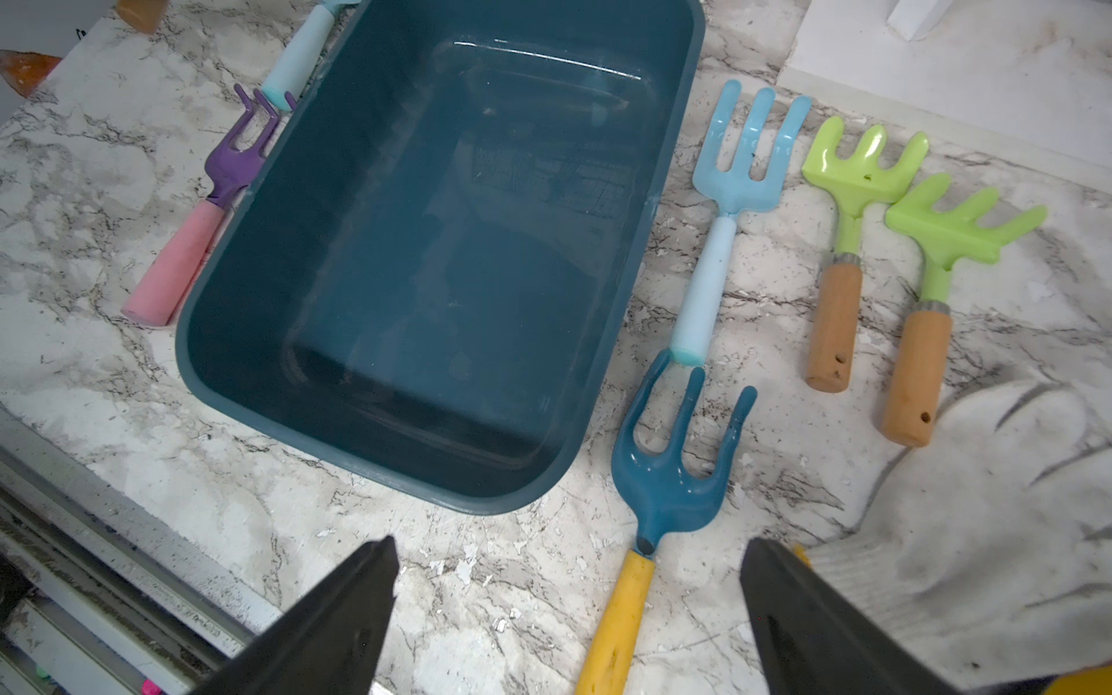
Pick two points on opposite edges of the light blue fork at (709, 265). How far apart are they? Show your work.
True size ≈ 20.6 cm
Opposite edges: (677, 362), (769, 88)
Size in pixels = sqrt((769 - 677)^2 + (362 - 88)^2) = 289 px
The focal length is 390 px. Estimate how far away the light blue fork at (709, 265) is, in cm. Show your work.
Distance from the camera = focal length * true size / size in pixels = 390 * 20.6 / 289 = 27.8 cm
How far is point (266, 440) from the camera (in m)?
0.275
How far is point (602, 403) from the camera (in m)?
0.265
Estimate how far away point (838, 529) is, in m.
0.232
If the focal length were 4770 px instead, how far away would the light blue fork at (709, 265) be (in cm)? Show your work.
Distance from the camera = focal length * true size / size in pixels = 4770 * 20.6 / 289 = 340.0 cm
